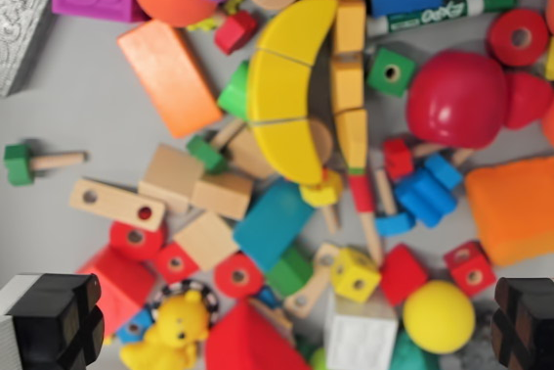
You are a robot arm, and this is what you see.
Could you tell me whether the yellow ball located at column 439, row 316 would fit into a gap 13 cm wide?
Yep.
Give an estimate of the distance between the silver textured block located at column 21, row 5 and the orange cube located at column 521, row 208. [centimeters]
41.3 cm.
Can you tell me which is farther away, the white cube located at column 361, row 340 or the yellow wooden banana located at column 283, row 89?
The white cube.
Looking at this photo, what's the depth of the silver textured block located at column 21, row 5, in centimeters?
38.1 cm.
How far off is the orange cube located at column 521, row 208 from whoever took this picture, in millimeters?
404 mm.
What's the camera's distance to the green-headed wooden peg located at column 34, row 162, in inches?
16.6 in.
